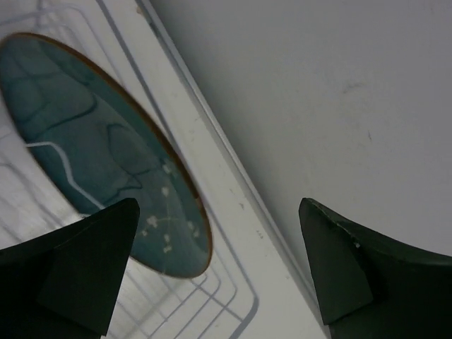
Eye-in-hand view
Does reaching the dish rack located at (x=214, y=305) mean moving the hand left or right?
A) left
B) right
A
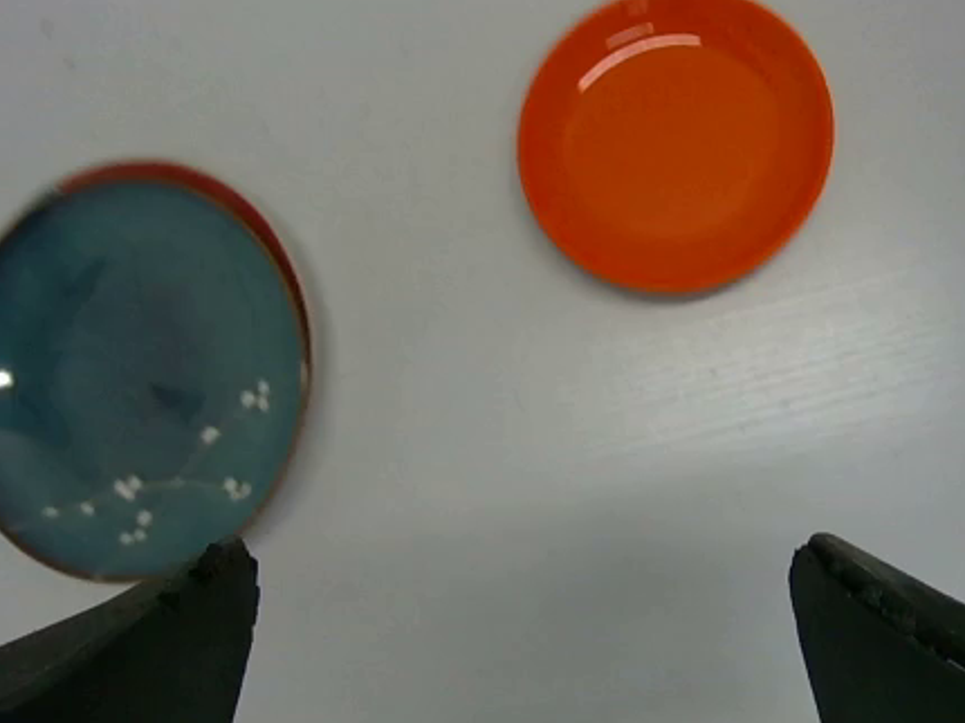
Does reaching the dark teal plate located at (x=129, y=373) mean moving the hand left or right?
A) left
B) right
A
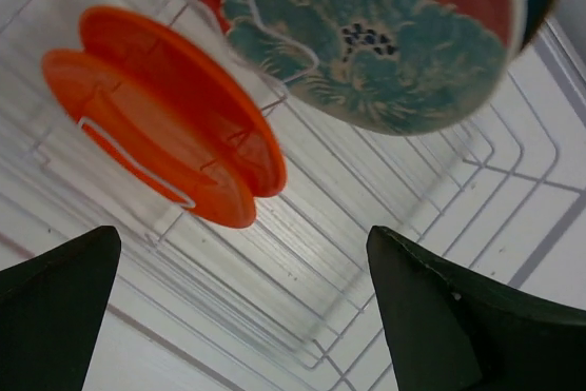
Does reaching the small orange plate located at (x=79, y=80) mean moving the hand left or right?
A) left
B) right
A
